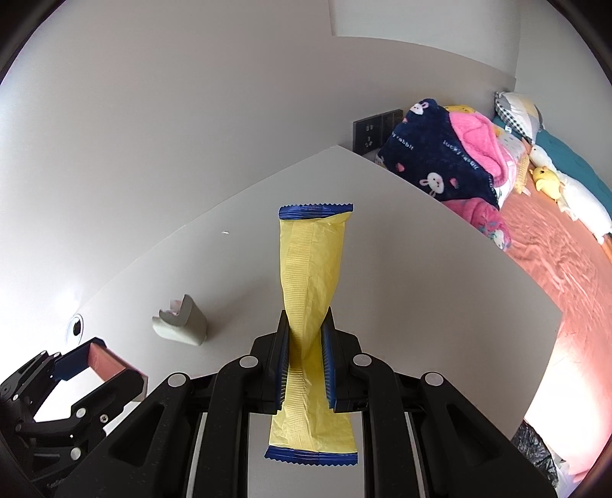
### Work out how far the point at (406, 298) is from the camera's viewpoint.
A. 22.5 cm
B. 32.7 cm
A

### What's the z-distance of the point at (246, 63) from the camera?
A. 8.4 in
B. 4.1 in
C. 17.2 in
A

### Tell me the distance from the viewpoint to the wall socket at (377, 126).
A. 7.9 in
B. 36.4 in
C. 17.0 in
C

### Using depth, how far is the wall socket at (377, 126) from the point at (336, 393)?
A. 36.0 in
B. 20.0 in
B

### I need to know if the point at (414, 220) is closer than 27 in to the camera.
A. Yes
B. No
A

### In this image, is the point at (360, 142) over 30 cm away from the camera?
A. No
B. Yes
B

